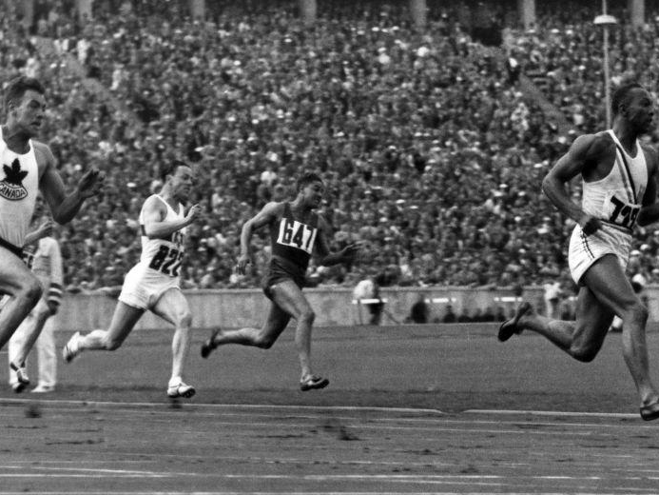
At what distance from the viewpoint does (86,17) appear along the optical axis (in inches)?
1674

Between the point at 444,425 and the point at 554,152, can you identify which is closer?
the point at 444,425

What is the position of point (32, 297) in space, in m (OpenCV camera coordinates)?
(-1.98, 0.33, 11.47)

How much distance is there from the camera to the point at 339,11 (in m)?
45.0

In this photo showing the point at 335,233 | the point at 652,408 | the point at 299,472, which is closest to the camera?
the point at 299,472

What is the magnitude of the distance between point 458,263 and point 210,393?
19696 mm

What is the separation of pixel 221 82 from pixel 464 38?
24.2 ft

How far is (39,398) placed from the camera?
54.2 feet

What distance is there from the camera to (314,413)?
45.7 feet

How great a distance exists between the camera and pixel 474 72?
41608 millimetres

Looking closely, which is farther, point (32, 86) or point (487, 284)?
point (487, 284)

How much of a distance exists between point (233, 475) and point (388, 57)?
1319 inches

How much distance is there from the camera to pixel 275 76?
4018cm

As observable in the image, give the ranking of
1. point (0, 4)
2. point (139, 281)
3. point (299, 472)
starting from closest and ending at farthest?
point (299, 472) → point (139, 281) → point (0, 4)

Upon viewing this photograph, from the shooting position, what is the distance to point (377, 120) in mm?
38498

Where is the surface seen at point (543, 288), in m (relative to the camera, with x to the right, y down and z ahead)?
(4.45, 0.86, 35.84)

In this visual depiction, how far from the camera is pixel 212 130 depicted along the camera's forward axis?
38.0 metres

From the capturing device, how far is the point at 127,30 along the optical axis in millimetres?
42047

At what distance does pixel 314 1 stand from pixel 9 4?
8.30 meters

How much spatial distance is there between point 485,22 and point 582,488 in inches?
1490

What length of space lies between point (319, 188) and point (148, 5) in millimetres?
28635

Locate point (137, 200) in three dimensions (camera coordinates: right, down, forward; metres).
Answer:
(-3.94, -0.97, 35.22)

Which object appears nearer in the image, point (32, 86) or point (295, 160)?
point (32, 86)
